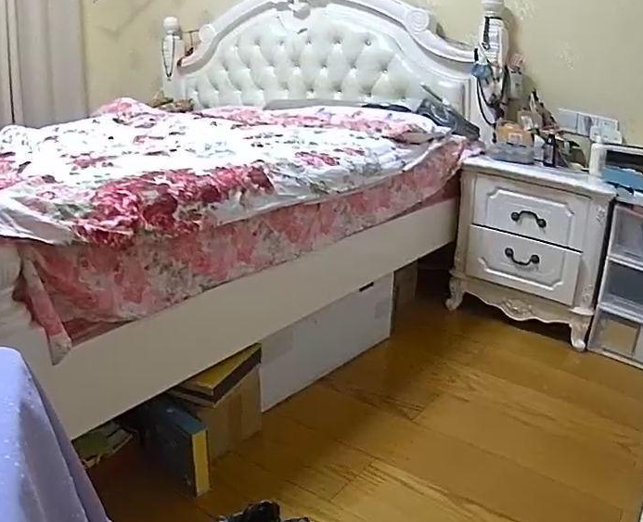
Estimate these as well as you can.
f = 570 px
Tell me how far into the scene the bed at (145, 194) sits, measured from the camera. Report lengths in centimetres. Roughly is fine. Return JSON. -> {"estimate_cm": 92}
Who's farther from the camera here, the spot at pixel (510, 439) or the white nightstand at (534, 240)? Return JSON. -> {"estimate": "white nightstand at (534, 240)"}
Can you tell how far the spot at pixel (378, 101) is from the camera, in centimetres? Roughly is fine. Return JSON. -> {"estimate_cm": 242}
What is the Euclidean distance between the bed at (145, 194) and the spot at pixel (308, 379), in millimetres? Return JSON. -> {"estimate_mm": 775}
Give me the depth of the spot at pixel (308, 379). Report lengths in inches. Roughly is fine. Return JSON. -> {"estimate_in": 59}
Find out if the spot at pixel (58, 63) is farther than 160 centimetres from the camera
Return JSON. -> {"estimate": true}
